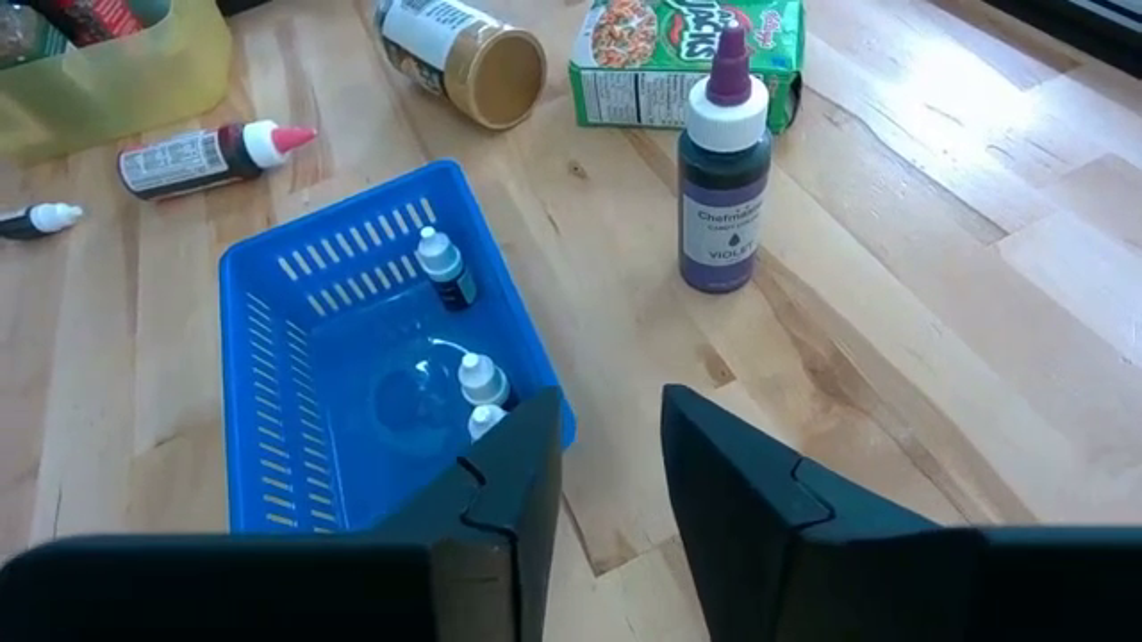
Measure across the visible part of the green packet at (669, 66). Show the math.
Real size: about 12.0 cm
Edge pixels: (570, 66), (800, 66)
Size in the image = 800 - 570 = 230 px
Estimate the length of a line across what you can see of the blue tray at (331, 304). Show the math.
Real size: about 11.3 cm
Edge pixels: (225, 419), (515, 291)
Size in the image = sqrt((515 - 225)^2 + (419 - 291)^2) = 317 px
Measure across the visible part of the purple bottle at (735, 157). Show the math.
Real size: about 3.3 cm
Edge pixels: (678, 157), (769, 157)
Size in the image = 769 - 678 = 91 px
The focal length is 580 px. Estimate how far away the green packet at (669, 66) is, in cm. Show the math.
Distance = focal length * real size / size in the image = 580 * 12.0 / 230 = 30.3 cm
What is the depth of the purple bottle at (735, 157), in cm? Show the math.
Distance = focal length * real size / size in the image = 580 * 3.3 / 91 = 21.0 cm
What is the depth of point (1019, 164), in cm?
28.1
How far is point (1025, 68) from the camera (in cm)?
31.6
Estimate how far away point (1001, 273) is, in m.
0.250
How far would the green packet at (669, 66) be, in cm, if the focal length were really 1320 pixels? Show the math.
Distance = focal length * real size / size in the image = 1320 * 12.0 / 230 = 68.9 cm
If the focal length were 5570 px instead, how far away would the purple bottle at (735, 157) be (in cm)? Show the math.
Distance = focal length * real size / size in the image = 5570 * 3.3 / 91 = 202.0 cm
